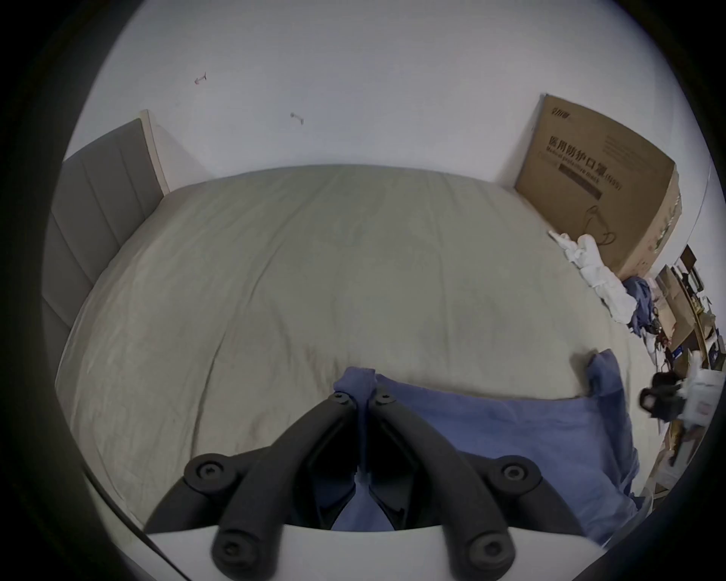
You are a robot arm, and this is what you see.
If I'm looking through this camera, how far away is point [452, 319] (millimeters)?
Looks like 268 mm.
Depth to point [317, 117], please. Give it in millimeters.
It's about 523 mm away.
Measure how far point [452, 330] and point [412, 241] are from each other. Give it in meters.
Around 0.180 m, point to point.
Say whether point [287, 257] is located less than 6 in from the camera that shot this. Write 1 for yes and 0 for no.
0
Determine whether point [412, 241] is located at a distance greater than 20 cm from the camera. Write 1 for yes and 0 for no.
1
